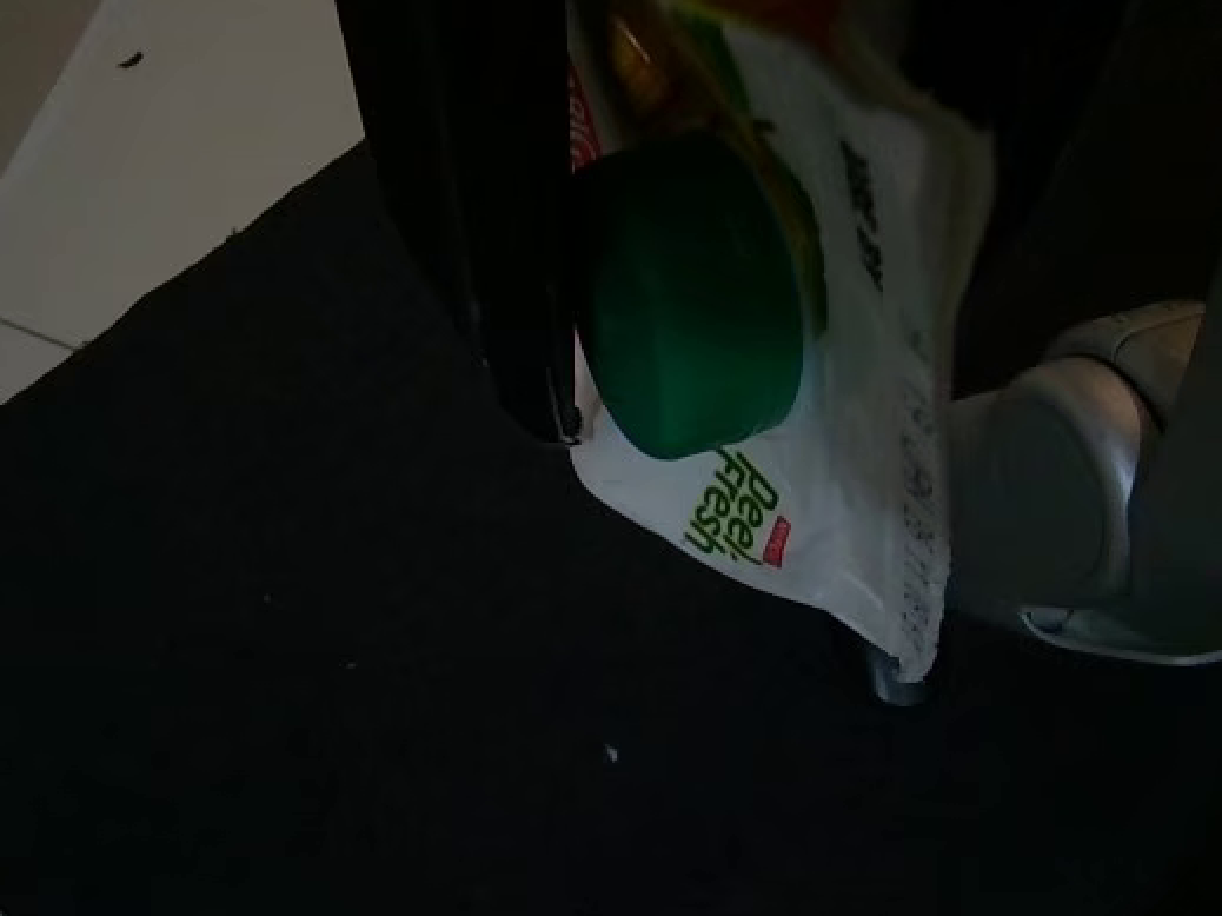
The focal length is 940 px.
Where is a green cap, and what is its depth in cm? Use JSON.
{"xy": [688, 319], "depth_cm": 7.8}
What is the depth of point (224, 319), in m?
0.686
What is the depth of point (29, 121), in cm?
79.1
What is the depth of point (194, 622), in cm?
62.5
